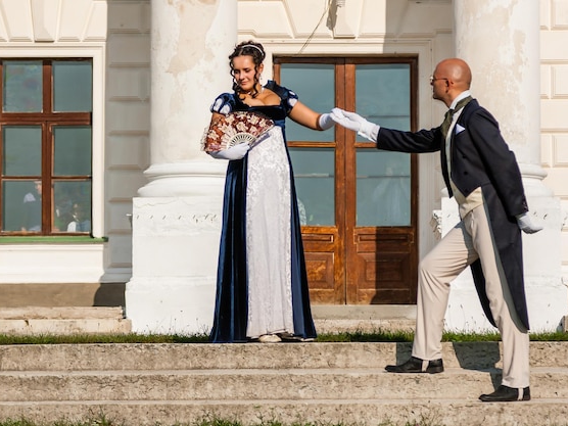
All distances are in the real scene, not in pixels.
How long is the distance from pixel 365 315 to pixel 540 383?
6109 millimetres

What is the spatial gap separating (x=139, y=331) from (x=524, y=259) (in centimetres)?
331

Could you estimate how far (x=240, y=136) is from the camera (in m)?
11.3

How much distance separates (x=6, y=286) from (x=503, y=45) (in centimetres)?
590

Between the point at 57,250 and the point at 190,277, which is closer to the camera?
the point at 190,277

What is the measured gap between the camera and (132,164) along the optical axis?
17727 mm

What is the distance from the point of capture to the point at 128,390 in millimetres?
9925

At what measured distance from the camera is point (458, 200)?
31.9ft

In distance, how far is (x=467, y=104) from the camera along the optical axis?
9.74 meters

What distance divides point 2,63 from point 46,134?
0.88 m

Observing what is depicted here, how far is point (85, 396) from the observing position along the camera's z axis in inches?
393

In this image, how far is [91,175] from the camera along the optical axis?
18.0 metres

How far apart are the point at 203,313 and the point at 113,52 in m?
4.30

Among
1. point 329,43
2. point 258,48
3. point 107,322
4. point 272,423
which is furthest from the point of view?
point 329,43

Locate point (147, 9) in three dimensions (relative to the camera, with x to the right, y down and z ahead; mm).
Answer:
(-1416, -2110, 17717)

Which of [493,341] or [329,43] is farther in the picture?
[329,43]

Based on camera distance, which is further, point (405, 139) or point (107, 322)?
point (107, 322)

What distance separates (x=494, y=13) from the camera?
1482cm

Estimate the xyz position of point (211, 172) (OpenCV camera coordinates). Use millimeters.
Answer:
(-628, -356, 14885)

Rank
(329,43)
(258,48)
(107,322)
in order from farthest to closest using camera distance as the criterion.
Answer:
(329,43) > (107,322) > (258,48)

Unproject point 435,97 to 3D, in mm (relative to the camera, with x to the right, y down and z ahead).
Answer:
(880, -669, 9905)

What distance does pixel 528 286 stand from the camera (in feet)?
47.0

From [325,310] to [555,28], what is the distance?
382 centimetres
